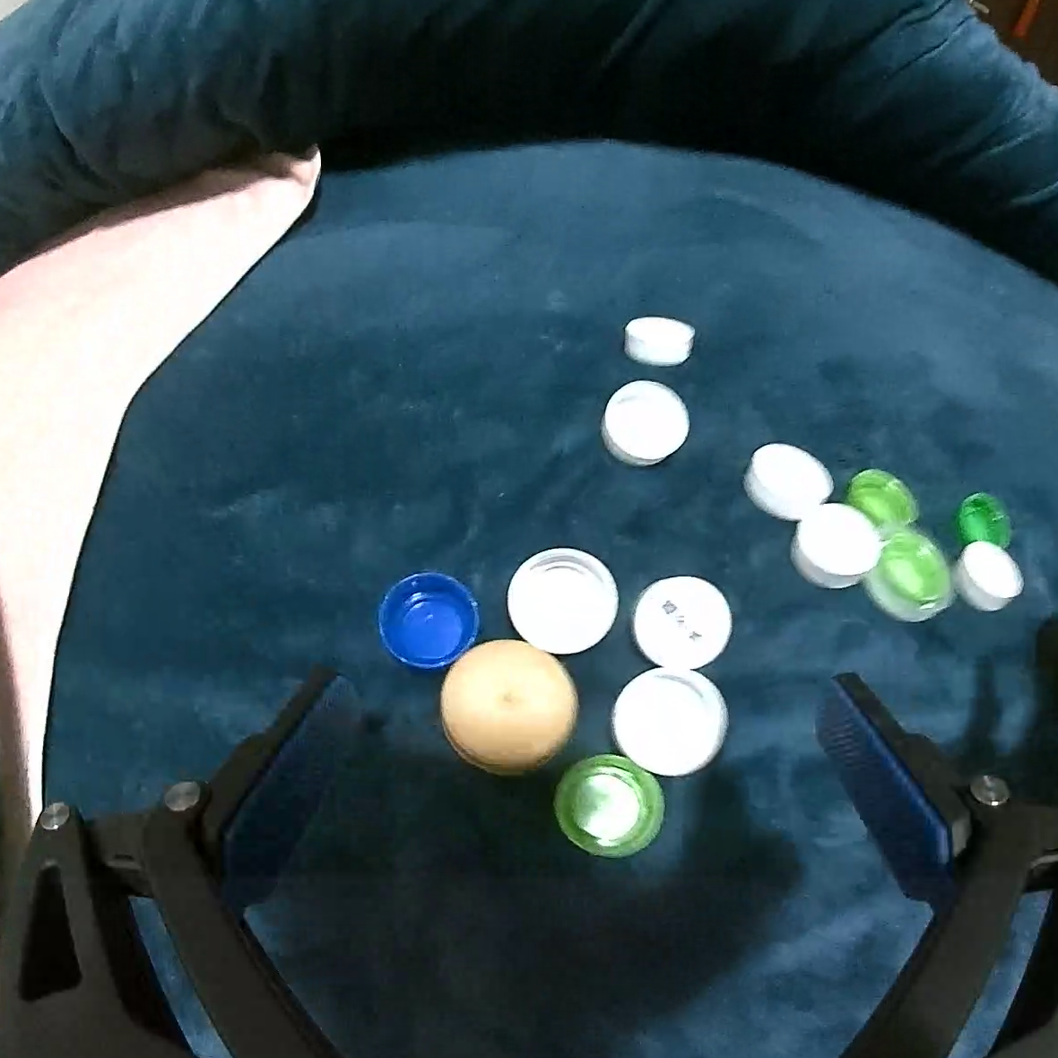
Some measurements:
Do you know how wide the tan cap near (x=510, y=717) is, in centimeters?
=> 3.9 cm.
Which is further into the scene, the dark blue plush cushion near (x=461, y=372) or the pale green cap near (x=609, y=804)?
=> The dark blue plush cushion.
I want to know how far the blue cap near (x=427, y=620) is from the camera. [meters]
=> 0.163 m.
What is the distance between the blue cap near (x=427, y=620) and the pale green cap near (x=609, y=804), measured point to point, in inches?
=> 3.0 in.
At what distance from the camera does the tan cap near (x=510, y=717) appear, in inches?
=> 5.6 in.
